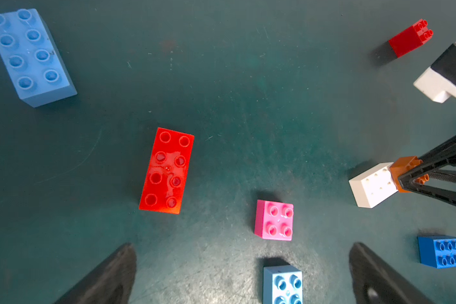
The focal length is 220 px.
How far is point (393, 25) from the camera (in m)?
0.357
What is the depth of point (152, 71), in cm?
20.5
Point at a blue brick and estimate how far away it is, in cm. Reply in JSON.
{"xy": [442, 252], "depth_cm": 27.6}
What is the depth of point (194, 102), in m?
0.214
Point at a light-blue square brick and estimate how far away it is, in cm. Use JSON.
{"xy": [283, 290], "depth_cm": 19.2}
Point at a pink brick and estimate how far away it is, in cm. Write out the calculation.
Pixel: (273, 219)
Edges: (255, 218), (292, 222)
Size in the image = √((292 − 255)² + (222 − 218)²) = 37 px
True size ≈ 3.5 cm
Depth = focal length × true size / size in the image = 220 × 3.5 / 37 = 20.8 cm
